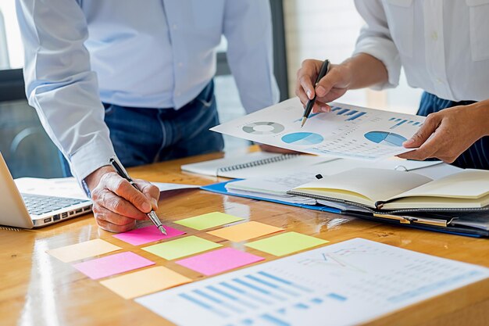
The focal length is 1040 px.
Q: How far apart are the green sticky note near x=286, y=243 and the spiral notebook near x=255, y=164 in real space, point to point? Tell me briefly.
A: Best guess: 53 cm.
